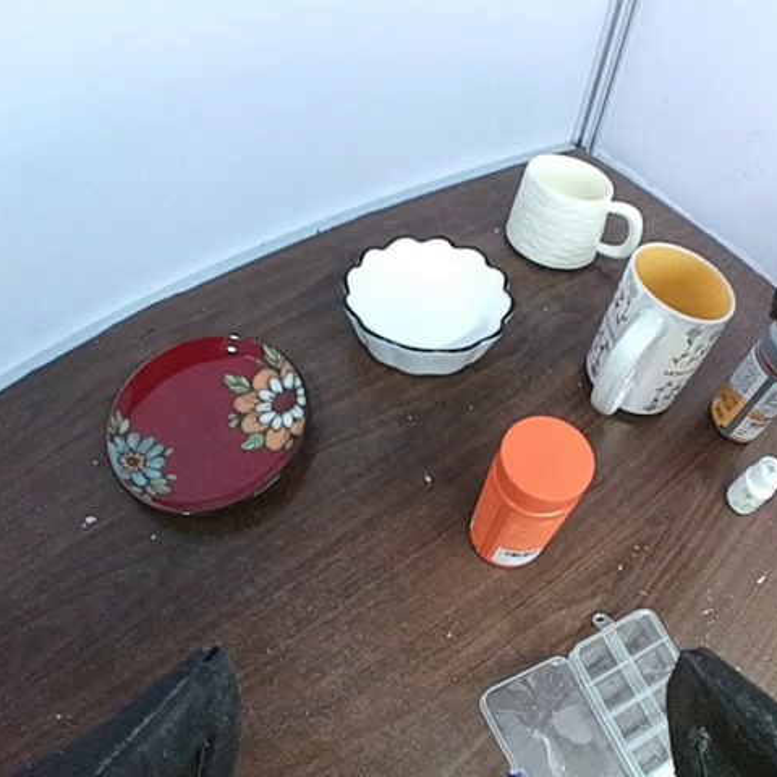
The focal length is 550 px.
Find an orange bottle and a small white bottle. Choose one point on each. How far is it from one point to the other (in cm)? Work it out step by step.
Orange bottle: at (541, 473), depth ≈ 27.6 cm
Small white bottle: at (756, 484), depth ≈ 36.9 cm
Difference across the image ≈ 18.9 cm
Depth difference = 36.9 - 27.6 = 9.3 cm
Total distance = sqrt(difference across the image^2 + depth difference^2) = sqrt(18.9^2 + 9.3^2) = 21.1 cm
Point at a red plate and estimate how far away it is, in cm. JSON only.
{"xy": [206, 421], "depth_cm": 38.1}
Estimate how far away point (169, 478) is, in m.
0.35
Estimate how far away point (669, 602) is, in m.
0.35
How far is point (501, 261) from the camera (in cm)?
53.8
